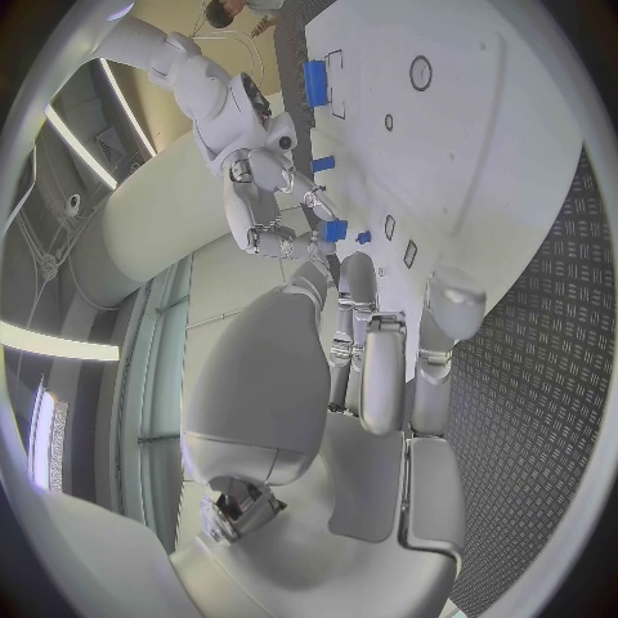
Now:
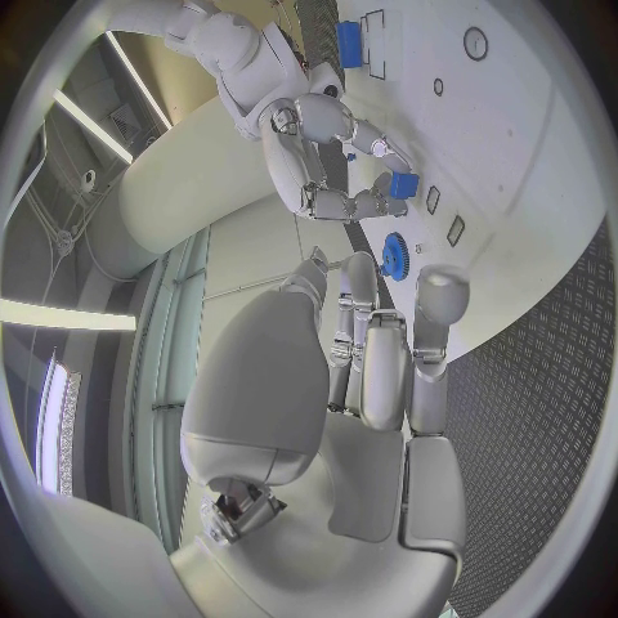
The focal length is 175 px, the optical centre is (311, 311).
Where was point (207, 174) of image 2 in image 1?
[189, 203]
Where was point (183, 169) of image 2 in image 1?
[165, 197]
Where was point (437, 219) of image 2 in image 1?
[394, 244]
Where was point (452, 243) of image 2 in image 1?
[408, 265]
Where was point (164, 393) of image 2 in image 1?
[149, 425]
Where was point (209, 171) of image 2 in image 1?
[191, 200]
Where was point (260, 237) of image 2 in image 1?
[242, 264]
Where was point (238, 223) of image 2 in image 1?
[220, 251]
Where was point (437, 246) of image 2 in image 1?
[396, 268]
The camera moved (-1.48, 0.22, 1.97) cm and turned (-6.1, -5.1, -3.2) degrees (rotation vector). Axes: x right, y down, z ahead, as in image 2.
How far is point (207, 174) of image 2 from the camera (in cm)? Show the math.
Same point in image 1: (189, 203)
Lens distortion: too large to triangulate
Depth by eye ≈ 101.1 cm
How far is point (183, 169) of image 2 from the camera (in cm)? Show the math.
Same point in image 1: (165, 197)
Lens distortion: too large to triangulate
Depth by eye ≈ 91.2 cm
